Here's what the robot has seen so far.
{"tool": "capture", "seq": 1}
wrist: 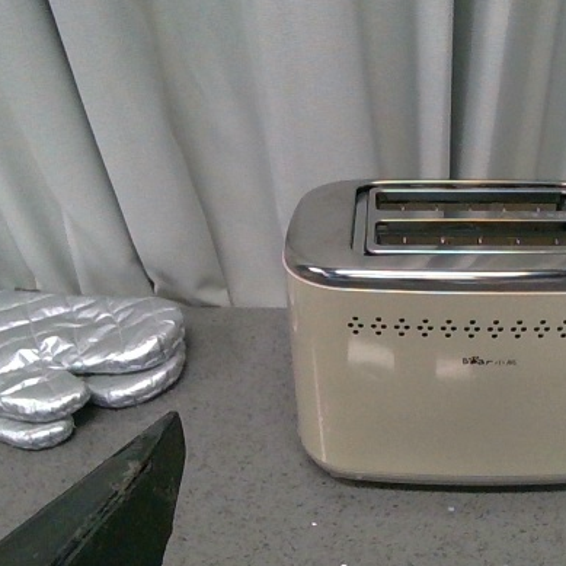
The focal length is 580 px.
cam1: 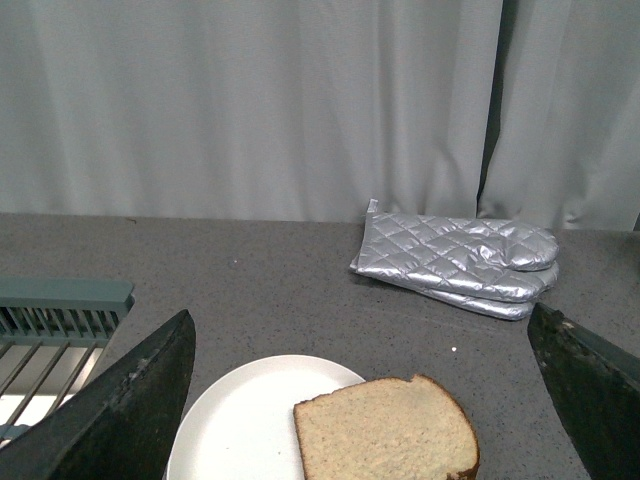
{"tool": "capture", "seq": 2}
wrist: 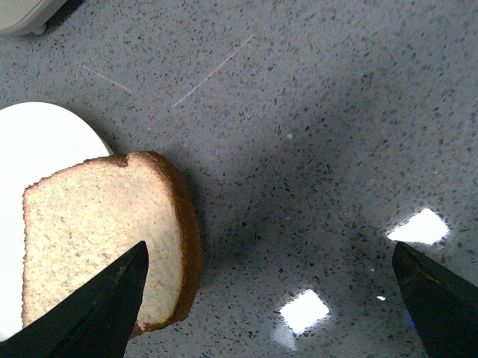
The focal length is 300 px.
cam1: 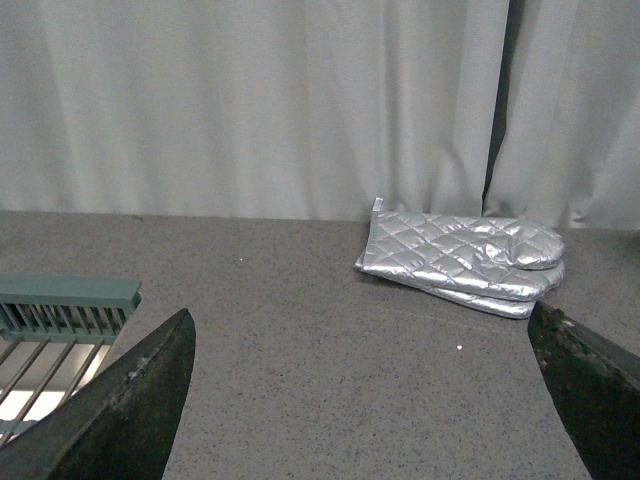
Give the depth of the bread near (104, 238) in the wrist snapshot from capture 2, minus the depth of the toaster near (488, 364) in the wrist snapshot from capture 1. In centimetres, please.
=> -18.6 centimetres.
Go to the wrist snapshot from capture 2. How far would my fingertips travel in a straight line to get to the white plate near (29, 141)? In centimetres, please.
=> Around 20.7 centimetres.
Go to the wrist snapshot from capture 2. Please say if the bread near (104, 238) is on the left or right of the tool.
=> Left.
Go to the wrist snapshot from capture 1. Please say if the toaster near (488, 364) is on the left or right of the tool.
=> Right.
